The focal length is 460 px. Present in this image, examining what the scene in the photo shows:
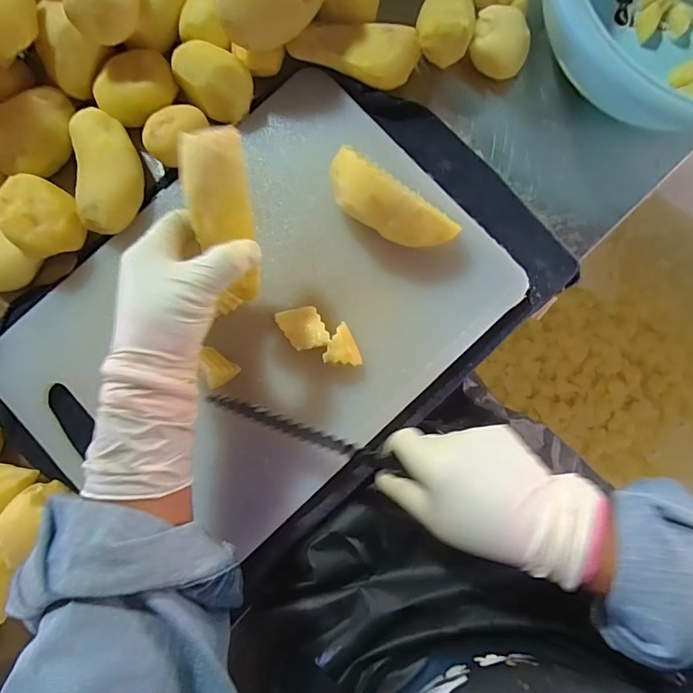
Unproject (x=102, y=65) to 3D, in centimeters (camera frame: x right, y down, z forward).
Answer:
(-20.3, -23.3, 37.9)

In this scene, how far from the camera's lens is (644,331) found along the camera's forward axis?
902mm

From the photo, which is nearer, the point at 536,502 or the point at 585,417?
the point at 536,502

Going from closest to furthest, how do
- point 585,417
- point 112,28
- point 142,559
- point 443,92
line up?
1. point 142,559
2. point 112,28
3. point 443,92
4. point 585,417

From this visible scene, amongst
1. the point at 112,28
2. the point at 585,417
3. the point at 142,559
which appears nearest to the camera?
the point at 142,559

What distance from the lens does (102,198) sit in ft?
1.189

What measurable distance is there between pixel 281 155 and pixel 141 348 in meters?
0.224

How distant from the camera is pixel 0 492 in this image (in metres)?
0.370

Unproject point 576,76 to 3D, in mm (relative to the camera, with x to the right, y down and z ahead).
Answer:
(195, -229, 388)

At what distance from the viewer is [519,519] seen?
0.861 ft

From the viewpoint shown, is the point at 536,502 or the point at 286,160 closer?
the point at 536,502

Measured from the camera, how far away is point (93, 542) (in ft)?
0.744

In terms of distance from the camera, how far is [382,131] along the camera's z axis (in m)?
0.397

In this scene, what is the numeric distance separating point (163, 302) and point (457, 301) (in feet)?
0.751

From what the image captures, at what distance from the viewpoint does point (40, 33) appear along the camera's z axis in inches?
14.03

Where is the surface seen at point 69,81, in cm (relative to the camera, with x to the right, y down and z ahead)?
(-22.7, -21.7, 37.4)

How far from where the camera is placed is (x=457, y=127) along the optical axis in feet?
1.328

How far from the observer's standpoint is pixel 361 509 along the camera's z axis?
1.280ft

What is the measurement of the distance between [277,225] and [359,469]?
21.9cm

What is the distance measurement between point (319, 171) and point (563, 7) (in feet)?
0.816

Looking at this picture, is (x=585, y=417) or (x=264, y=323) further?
(x=585, y=417)

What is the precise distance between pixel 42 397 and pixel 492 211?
0.420 m

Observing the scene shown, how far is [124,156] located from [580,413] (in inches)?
34.35
